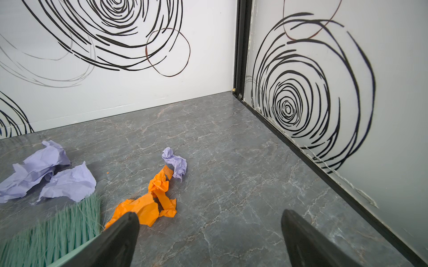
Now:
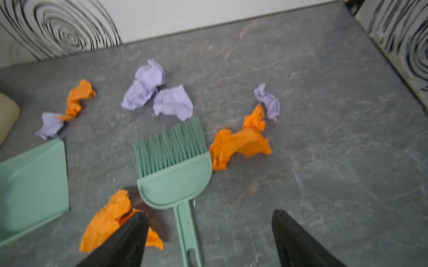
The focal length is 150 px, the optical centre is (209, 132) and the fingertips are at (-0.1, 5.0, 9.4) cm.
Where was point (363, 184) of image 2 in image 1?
[266, 223]
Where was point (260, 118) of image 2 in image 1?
[163, 179]
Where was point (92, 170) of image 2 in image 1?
out of view
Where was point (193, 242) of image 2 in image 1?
out of view
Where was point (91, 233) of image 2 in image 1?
out of view
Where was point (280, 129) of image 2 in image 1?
[188, 186]
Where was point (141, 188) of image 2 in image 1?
out of view
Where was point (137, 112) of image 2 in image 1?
[14, 205]
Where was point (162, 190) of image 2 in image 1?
out of view
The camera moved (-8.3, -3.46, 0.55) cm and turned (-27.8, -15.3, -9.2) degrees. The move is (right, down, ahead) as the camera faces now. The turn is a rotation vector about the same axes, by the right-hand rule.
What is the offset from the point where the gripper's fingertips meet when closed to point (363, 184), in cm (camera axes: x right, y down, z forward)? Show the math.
In image 1: (266, 223)
Lens distortion: small
Corrected for the turn = (266, 223) rotated by (27.8, 15.3, 9.2) degrees = (294, 157)
Parallax in x = 294 - 363 = -69 px
Pixels from centre = 294 - 209 = 85 px
Depth = (focal length * move right - pixels from centre * move ahead) / parallax = (150 * (-8.3) - 85 * 0.55) / (-69) = (-1245 - 46.75) / (-69) = -1291.75 / (-69) = 18.7 cm
Right of the camera: about 19.4 cm
Down from the camera: about 6.0 cm
Offset = (right, down, depth) - fingertips = (19.4, 6.0, 18.7) - (-0.1, 5.0, 9.4) = (19.5, 1.0, 9.3) cm
Between the fingers? no
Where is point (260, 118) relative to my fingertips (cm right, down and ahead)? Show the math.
In image 1: (163, 179)
Lens distortion: small
Corrected for the turn = (163, 179) rotated by (27.8, 15.3, 9.2) degrees = (205, 100)
Parallax in x = 205 - 260 = -55 px
Pixels from centre = 205 - 209 = -4 px
Depth = (focal length * move right - pixels from centre * move ahead) / parallax = (150 * (-8.3) - (-4) * 0.55) / (-55) = (-1245 - (-2.2)) / (-55) = -1242.8 / (-55) = 22.6 cm
Right of the camera = (x - centre x) * depth / focal length = (260 - 209) * 22.6 / 150 = 7.7 cm
Down from the camera = (y - centre y) * depth / focal length = (118 - 132) * 22.6 / 150 = -2.1 cm
Offset = (right, down, depth) - fingertips = (7.7, -2.1, 22.6) - (-0.1, 5.0, 9.4) = (7.8, -7.1, 13.2) cm
Between the fingers? no
